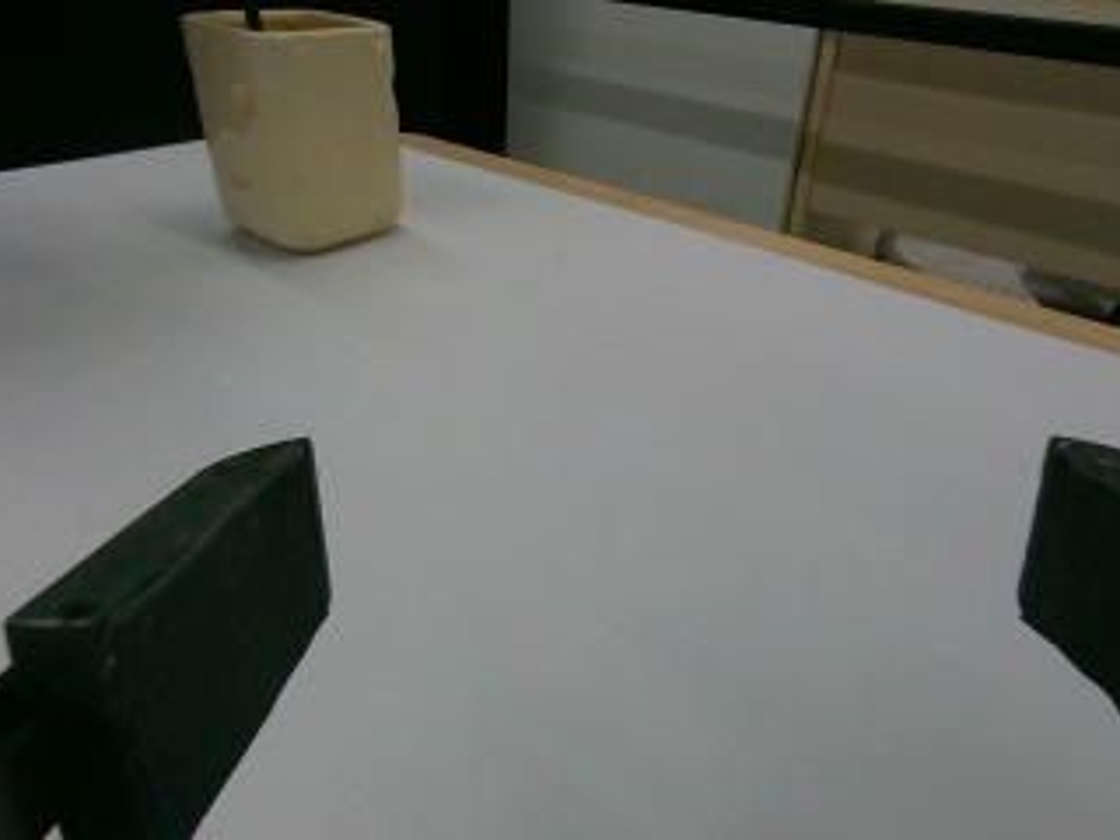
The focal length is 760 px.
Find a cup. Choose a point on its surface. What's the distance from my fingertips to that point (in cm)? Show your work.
Where the fingertips would meet: pixel (667, 463), depth ≈ 11.2 cm
Cup: pixel (292, 78), depth ≈ 35.8 cm
Forward = object depth − fingertip depth = 35.8 − 11.2 = 24.6 cm
Right of the fingertips ≈ -15.8 cm
Down from the fingertips ≈ -16.8 cm
Distance = √(forward² + right² + down²) = √(24.6² + (-15.8)² + (-16.8)²) = 33.7 cm
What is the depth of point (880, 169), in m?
1.409
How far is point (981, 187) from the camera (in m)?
1.323
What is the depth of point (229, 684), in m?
0.071
